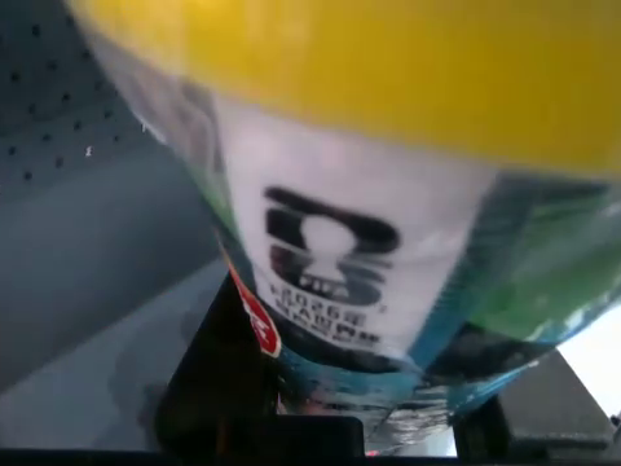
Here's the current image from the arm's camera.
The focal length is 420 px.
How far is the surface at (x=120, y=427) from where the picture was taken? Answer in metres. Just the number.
0.228

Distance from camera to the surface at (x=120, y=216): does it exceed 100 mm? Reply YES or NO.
YES

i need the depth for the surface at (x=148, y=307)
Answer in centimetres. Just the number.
27.7

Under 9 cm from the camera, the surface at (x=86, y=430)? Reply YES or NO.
NO

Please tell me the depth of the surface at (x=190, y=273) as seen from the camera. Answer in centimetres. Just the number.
29.7

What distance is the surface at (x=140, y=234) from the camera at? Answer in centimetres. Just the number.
31.8

